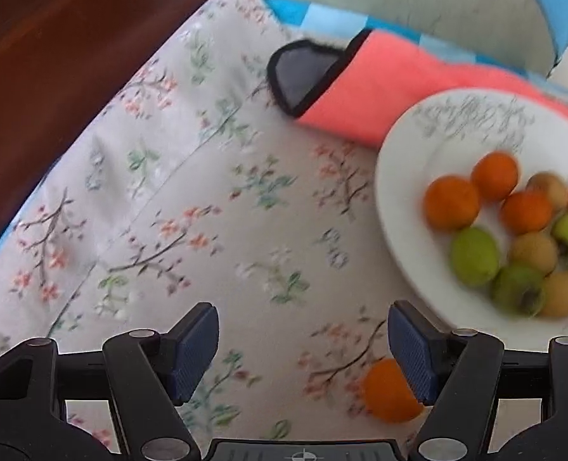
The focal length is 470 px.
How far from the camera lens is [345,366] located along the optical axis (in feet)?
0.748

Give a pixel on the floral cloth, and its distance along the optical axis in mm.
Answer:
(191, 217), 274 mm

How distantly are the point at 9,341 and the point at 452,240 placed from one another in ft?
0.786

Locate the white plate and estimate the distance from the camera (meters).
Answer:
(394,192), 0.269 meters

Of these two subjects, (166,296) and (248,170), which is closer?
(166,296)

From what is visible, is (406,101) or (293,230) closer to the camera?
(293,230)

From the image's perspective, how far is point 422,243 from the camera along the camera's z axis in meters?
0.254

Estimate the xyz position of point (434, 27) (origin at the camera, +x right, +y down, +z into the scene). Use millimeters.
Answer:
(147, -198, 417)

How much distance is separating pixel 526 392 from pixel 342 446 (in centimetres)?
5.2

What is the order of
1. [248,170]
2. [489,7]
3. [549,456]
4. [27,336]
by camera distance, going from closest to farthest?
[549,456]
[27,336]
[248,170]
[489,7]

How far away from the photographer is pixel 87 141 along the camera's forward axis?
25.4 centimetres

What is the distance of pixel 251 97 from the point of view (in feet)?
1.130

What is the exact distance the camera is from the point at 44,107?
232 millimetres

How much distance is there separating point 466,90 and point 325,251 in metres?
0.165

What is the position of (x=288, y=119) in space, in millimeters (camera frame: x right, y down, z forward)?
(3, -78, 328)

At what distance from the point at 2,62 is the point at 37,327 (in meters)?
0.134

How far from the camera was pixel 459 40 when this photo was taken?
416 millimetres

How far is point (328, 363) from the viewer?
8.99 inches

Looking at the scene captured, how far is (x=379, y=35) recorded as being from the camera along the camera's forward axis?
33.8 cm
